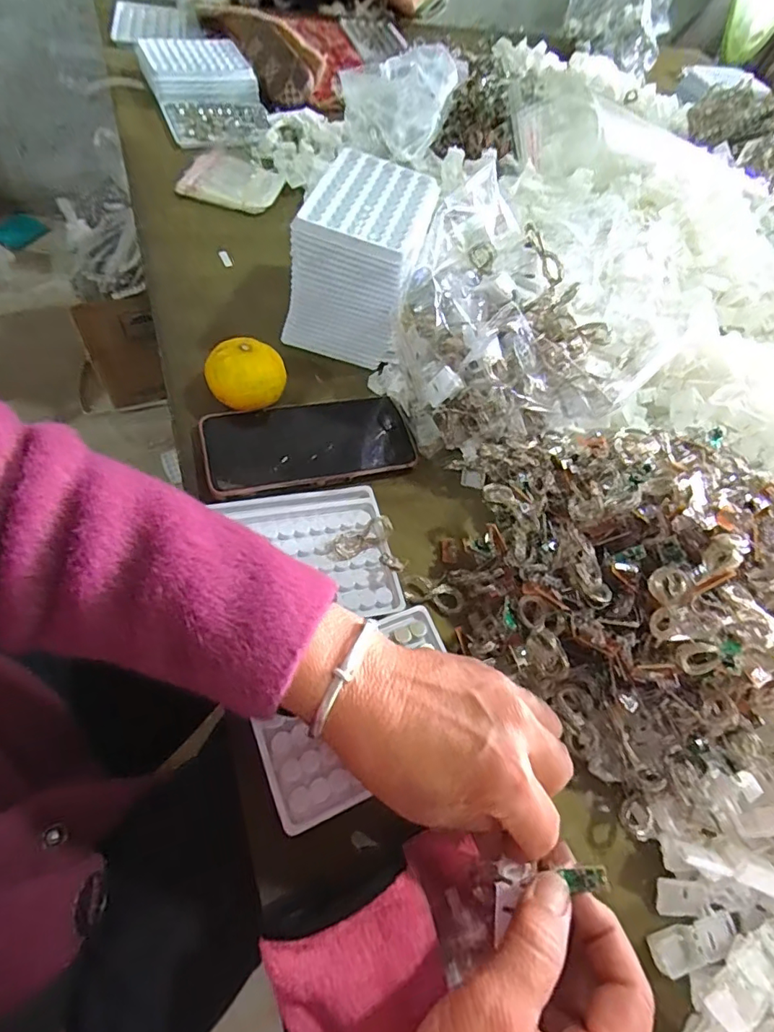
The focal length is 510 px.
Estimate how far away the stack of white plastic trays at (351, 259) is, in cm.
46.1
